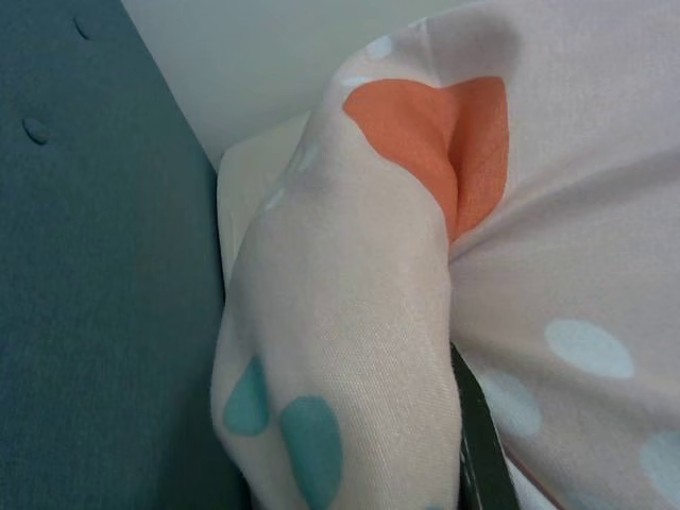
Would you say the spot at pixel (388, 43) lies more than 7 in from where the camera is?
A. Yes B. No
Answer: B. No
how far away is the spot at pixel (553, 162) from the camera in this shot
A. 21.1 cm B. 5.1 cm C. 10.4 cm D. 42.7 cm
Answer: C. 10.4 cm
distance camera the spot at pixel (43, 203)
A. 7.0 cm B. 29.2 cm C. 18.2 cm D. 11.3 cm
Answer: B. 29.2 cm
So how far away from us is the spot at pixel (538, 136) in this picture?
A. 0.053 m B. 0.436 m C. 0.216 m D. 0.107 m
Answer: D. 0.107 m
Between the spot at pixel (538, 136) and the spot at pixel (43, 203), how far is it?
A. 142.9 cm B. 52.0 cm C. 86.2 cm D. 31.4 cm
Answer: D. 31.4 cm
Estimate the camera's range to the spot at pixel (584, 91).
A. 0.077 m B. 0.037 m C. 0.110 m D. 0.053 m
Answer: C. 0.110 m
